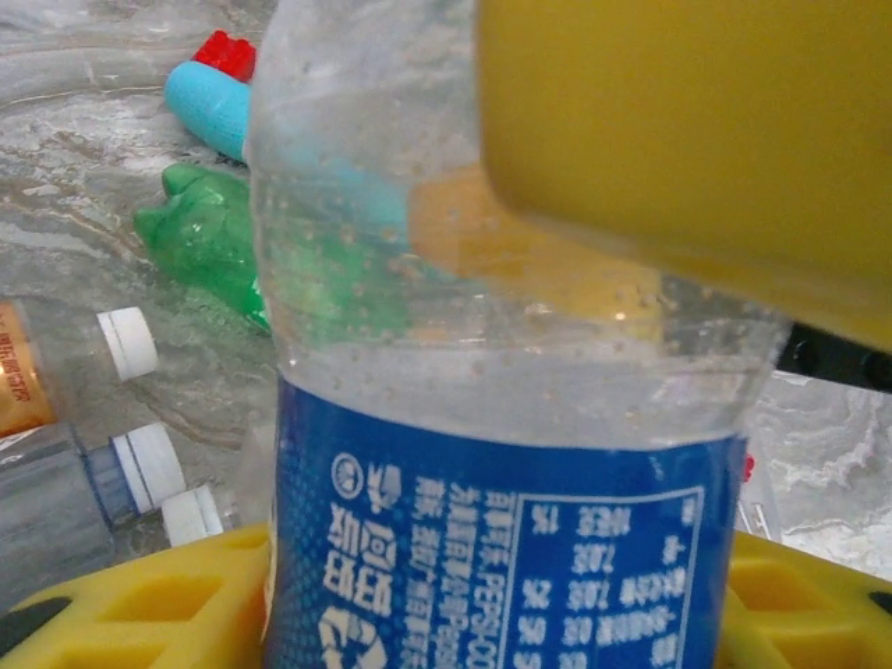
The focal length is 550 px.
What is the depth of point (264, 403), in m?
0.28
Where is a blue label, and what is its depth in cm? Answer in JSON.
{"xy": [502, 462], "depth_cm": 5.0}
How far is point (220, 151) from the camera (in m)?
0.35
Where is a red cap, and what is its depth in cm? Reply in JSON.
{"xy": [226, 56], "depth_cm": 38.3}
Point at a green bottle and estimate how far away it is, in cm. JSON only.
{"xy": [211, 237], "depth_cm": 25.8}
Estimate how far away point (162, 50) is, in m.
0.40
